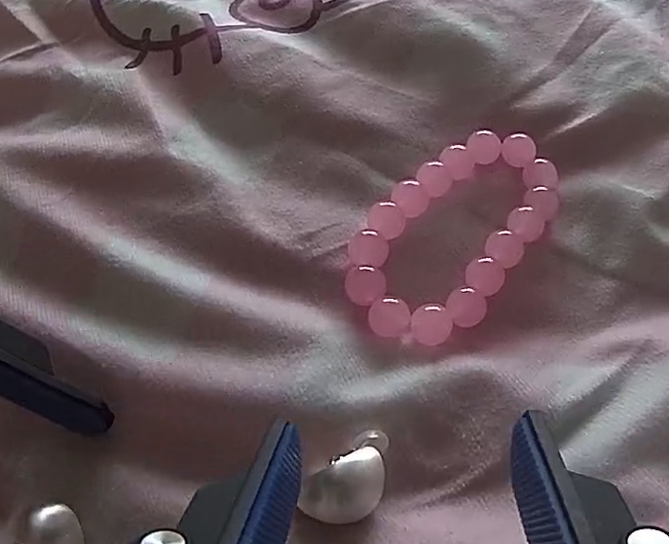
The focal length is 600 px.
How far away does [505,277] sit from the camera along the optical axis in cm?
17.6

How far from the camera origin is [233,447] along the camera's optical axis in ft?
0.496

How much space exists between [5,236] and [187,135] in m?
0.074

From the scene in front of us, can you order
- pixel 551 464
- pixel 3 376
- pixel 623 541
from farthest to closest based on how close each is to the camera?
pixel 3 376 → pixel 551 464 → pixel 623 541

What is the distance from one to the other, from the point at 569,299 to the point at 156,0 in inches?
8.33

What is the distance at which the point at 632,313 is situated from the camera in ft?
0.530

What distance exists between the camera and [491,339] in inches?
6.49

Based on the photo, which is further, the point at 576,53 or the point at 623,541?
the point at 576,53

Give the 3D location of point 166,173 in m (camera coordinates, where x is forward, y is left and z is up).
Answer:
(0.194, 0.057, 0.033)

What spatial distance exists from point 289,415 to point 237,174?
0.086m

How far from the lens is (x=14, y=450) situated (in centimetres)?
15.3

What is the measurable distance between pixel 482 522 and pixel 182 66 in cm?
19.3

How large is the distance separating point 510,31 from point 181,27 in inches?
5.41

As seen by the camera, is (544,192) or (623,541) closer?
(623,541)

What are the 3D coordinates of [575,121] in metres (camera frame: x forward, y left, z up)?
(0.201, -0.087, 0.056)

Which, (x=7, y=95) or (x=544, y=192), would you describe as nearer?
(x=544, y=192)

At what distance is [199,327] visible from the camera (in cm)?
16.8

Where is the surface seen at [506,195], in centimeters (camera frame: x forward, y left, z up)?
(19.1, -5.7, 2.6)

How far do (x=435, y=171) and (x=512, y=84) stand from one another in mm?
54

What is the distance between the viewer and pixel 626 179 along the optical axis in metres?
0.185

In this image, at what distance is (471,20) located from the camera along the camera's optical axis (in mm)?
230

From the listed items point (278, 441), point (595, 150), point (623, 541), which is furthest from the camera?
point (595, 150)

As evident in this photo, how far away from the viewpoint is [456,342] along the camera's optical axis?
0.166 m
